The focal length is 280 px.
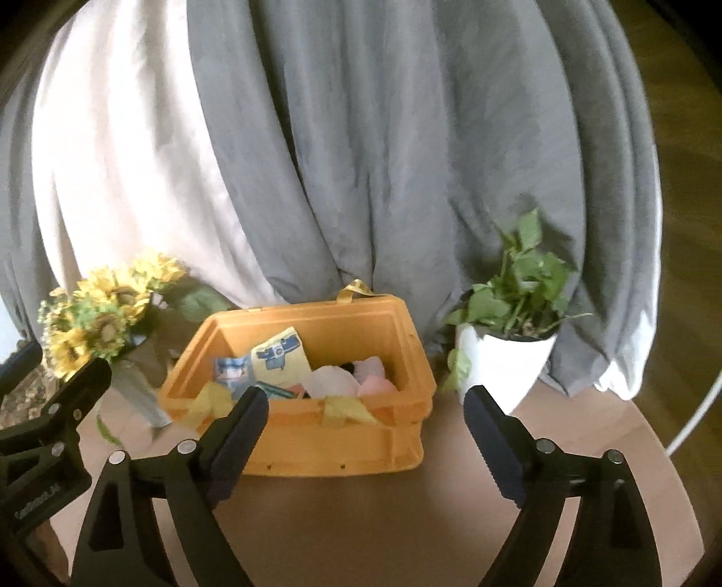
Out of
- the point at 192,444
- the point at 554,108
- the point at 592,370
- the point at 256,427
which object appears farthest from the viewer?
the point at 592,370

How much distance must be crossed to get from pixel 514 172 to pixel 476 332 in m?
0.212

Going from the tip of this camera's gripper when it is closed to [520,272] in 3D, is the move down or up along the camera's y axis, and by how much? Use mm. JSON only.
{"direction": "up", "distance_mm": 76}

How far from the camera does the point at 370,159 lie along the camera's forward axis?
0.346 meters

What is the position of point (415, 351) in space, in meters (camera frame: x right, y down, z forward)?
(0.052, 0.042, 0.286)

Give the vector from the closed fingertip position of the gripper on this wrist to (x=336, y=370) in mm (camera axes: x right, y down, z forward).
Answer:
(-40, 44, 234)

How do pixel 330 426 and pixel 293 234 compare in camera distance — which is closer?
pixel 330 426

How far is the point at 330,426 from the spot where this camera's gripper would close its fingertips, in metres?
0.121

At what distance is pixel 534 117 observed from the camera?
0.229 meters

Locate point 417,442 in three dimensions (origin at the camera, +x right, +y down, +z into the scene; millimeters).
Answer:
(62, 160, 307)

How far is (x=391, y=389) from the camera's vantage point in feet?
1.111

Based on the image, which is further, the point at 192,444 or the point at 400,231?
the point at 400,231

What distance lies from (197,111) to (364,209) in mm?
329

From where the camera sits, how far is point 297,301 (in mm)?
497

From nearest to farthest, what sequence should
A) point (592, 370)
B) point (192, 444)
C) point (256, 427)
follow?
1. point (192, 444)
2. point (256, 427)
3. point (592, 370)

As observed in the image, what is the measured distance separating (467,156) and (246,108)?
302mm

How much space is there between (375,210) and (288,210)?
12.0cm

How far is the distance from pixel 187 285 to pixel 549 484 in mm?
478

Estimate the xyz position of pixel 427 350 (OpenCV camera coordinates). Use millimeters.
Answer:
(110, 71, 484)

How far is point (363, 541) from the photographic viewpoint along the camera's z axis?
0.222 meters

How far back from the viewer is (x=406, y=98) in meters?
0.237

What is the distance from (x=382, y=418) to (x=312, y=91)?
364mm

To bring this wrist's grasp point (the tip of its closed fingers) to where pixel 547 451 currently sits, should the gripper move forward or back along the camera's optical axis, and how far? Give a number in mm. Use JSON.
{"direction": "back", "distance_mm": 67}

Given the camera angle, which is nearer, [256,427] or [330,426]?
[256,427]

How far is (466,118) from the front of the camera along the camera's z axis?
29.9 cm

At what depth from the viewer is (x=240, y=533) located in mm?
219

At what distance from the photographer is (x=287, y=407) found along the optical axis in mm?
227
